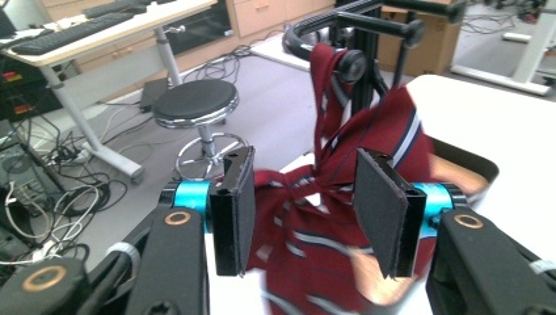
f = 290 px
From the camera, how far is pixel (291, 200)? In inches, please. 7.1 in
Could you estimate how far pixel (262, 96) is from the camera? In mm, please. 1931 mm
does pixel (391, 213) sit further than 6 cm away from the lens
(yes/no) yes
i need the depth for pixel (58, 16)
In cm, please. 172.5 cm
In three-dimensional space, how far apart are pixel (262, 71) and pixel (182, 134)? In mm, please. 927 mm
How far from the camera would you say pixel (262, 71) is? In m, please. 2.250 m
